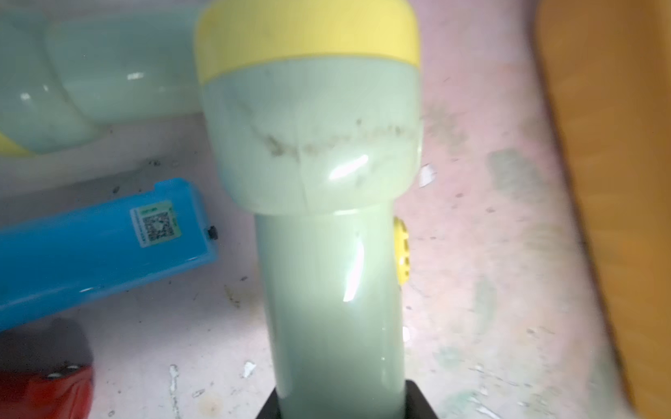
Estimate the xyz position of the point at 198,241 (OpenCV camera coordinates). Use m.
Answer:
(-0.057, 0.013, 0.116)

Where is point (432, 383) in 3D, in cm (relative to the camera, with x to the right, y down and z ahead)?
(6.2, 10.4, 16.4)

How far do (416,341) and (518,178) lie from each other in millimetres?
121

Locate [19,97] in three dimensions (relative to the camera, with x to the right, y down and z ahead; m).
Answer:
(-0.104, -0.035, 0.097)

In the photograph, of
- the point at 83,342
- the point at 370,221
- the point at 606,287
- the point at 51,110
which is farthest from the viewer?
the point at 606,287

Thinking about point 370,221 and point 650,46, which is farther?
point 650,46

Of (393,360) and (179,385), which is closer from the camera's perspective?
(393,360)

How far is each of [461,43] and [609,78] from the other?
78 millimetres

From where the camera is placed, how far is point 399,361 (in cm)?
7.0

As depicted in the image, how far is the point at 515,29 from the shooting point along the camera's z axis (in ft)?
0.59

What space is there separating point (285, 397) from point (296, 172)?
0.05m

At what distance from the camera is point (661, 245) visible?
0.442 feet

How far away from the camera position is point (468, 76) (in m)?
0.17

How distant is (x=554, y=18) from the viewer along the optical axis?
0.518ft

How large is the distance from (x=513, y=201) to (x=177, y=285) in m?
0.21

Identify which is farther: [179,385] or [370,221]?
[179,385]

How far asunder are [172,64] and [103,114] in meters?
0.03

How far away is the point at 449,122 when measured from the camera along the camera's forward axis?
0.17 metres

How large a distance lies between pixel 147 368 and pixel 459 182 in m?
0.20

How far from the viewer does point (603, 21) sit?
0.439 feet

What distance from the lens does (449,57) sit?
6.71 inches

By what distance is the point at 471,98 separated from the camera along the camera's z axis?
173 mm

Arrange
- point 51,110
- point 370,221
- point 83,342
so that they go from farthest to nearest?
point 83,342 → point 51,110 → point 370,221
